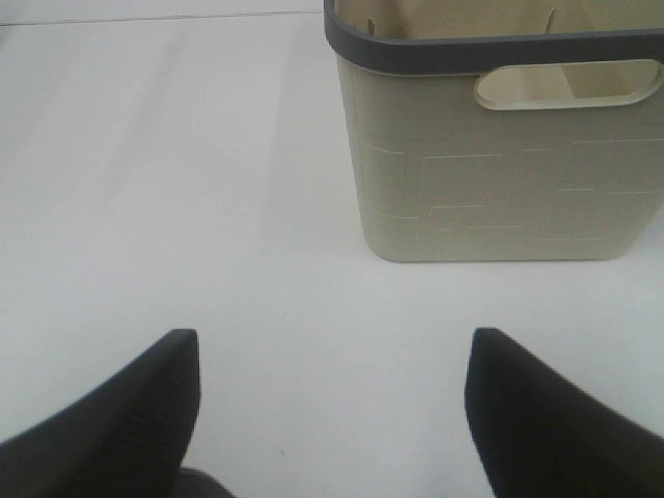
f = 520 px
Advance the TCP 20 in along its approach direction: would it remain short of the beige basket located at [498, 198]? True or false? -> false
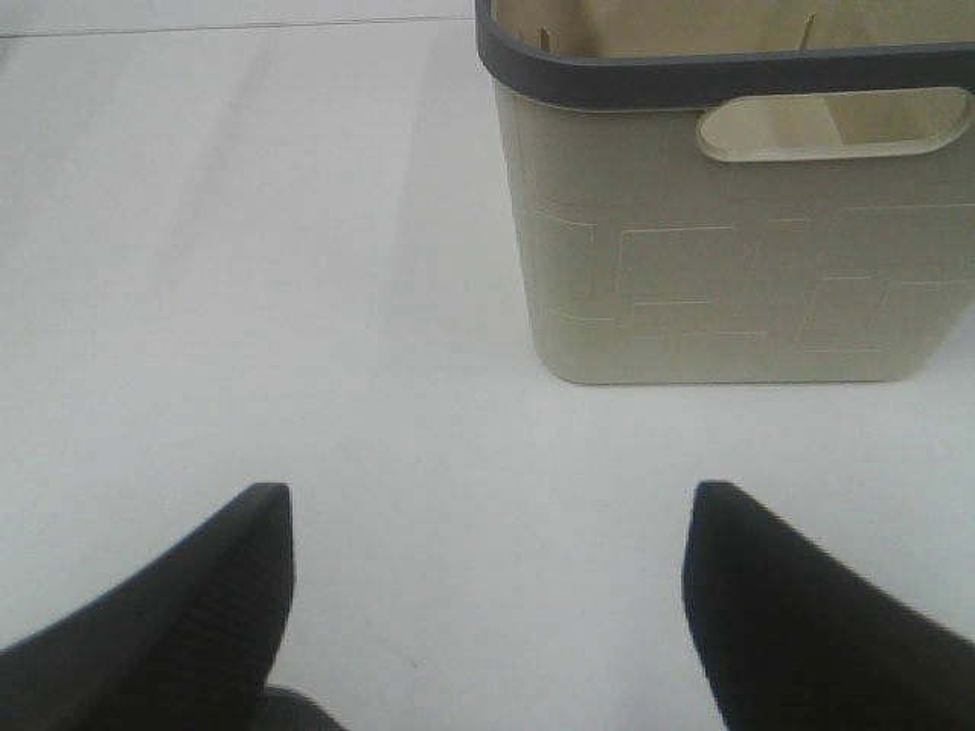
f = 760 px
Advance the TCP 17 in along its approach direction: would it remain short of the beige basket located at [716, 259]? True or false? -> false
